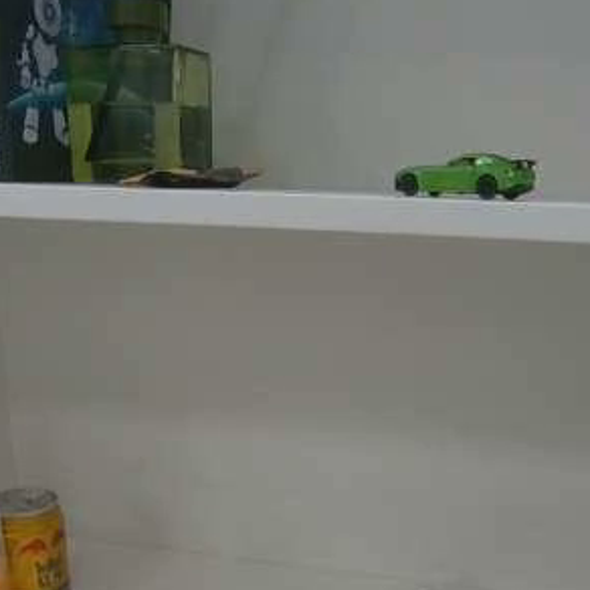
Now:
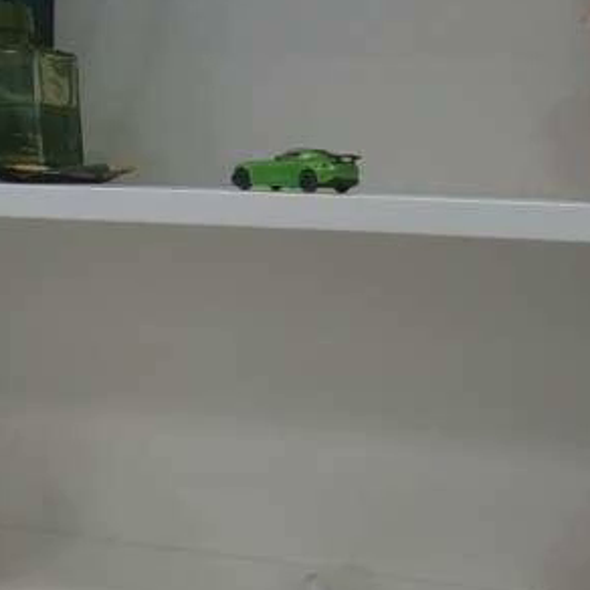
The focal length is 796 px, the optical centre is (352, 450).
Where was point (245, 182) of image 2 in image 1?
[412, 188]
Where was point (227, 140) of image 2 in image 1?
[349, 143]
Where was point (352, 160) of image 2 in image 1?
[529, 166]
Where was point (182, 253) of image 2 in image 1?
[297, 259]
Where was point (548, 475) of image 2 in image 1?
out of view
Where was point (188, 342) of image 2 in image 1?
[299, 351]
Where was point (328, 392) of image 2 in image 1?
[446, 404]
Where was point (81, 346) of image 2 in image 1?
[184, 355]
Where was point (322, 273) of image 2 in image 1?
[445, 281]
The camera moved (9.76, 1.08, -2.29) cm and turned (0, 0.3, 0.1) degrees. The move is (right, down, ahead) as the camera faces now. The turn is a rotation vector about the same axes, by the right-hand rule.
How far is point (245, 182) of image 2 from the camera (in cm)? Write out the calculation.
In image 1: (412, 188)
Lens distortion: small
With the camera's turn undone = (412, 188) rotated by (0, -0.3, -0.1) degrees = (407, 188)
Disparity in x = 407 - 245 = 162 px
Pixels from centre = 407 - 352 = 55 px
Depth = (focal length × move right - pixels from centre × move ahead) / disparity = (796 × 9.76 - 55 × (-2.29)) / 162 = (7768.96 - (-125.95)) / 162 = 7894.91 / 162 = 48.7 cm
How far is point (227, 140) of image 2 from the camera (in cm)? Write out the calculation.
In image 1: (349, 143)
Lens distortion: small
With the camera's turn undone = (349, 143) rotated by (0, -0.3, -0.1) degrees = (344, 143)
Disparity in x = 344 - 227 = 117 px
Pixels from centre = 344 - 352 = -8 px
Depth = (focal length × move right - pixels from centre × move ahead) / disparity = (796 × 9.76 - (-8) × (-2.29)) / 117 = (7768.96 - 18.32) / 117 = 7750.64 / 117 = 66.2 cm
